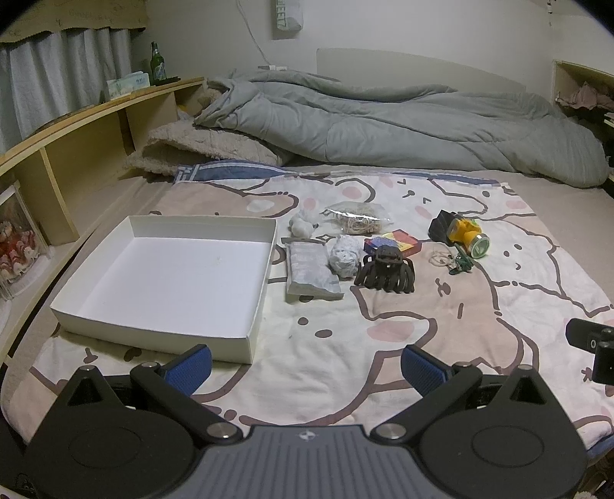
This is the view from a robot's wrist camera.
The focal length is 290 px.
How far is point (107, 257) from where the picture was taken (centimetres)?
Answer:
Estimated at 44.8 centimetres.
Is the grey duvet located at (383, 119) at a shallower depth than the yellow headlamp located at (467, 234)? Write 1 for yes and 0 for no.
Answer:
0
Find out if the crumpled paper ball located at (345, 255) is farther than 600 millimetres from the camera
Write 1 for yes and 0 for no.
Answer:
0
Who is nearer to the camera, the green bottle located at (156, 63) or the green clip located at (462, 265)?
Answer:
Going with the green clip.
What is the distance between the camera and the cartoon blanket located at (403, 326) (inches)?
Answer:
14.0 inches from the camera.
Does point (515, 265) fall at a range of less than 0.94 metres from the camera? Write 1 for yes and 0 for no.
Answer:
1
